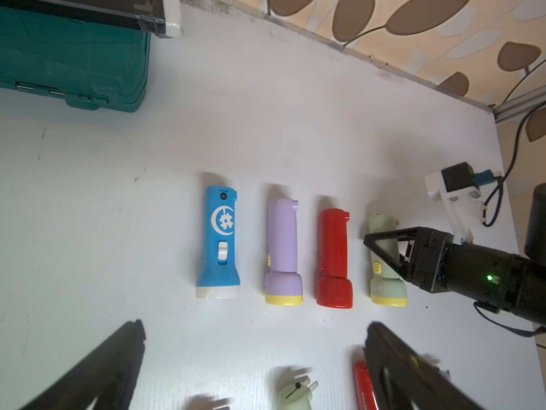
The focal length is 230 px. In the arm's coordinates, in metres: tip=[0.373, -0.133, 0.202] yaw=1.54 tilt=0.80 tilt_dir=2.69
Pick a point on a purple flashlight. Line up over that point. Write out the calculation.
Purple flashlight: at (283, 282)
Spot straight below the gripper: (196, 293)
Gap right in the picture ≈ 0.097 m
Gap up in the picture ≈ 0.008 m
Picture right, in the arm's axes = (cos(yaw), sin(yaw)) = (cos(1.54), sin(1.54)) = (0.031, 1.000)
Picture up, in the arm's axes = (-sin(yaw), cos(yaw)) = (-1.000, 0.031)
Move = gap right × picture right + gap up × picture up = 0.097 × (0.031, 1.000) + 0.008 × (-1.000, 0.031) = (-0.005, 0.097) m
New position = tip + move = (0.373, -0.133) + (-0.005, 0.097) = (0.368, -0.036) m
Length of the move = √((-0.005)² + 0.097²) = 0.097 m
Lined up before the move (within 0.02 m)? 0.097 ≥ 0.02, so no
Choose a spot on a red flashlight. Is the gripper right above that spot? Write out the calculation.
Red flashlight: at (333, 285)
Spot straight below the gripper: (196, 293)
Gap right in the picture ≈ 0.170 m
Gap up in the picture ≈ 0.003 m
Picture right, in the arm's axes = (cos(yaw), sin(yaw)) = (cos(1.54), sin(1.54)) = (0.031, 1.000)
Picture up, in the arm's axes = (-sin(yaw), cos(yaw)) = (-1.000, 0.031)
Move = gap right × picture right + gap up × picture up = 0.170 × (0.031, 1.000) + 0.003 × (-1.000, 0.031) = (0.002, 0.170) m
New position = tip + move = (0.373, -0.133) + (0.002, 0.170) = (0.375, 0.037) m
Length of the move = √(0.002² + 0.170²) = 0.170 m
Lined up (within 0.02 m)? 0.170 ≥ 0.02, so no
